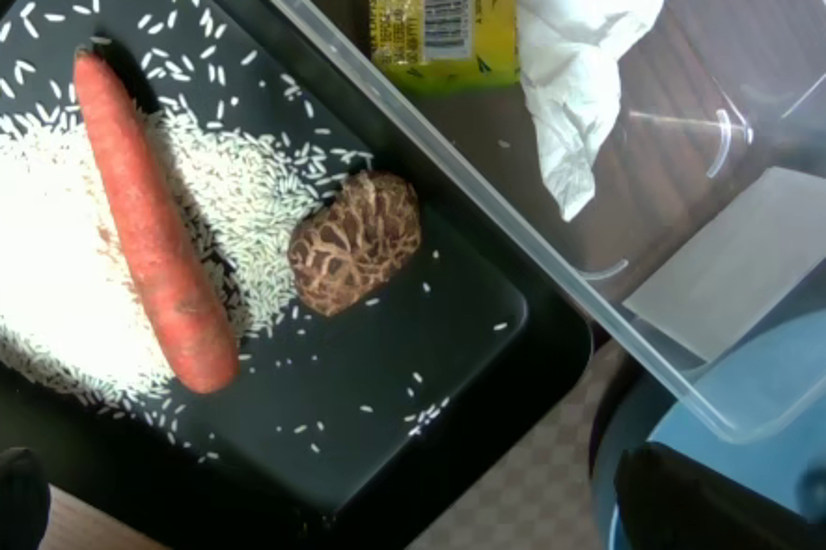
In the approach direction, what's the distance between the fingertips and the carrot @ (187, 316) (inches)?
5.0 in

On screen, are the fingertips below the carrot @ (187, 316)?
yes

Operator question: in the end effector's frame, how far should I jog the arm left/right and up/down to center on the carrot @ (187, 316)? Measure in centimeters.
left: 5.5 cm, down: 4.7 cm

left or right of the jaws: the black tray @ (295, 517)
left

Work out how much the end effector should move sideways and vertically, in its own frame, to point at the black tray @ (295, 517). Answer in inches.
left: 0.8 in, down: 7.1 in

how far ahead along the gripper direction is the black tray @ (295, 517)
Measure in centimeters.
15.0 cm

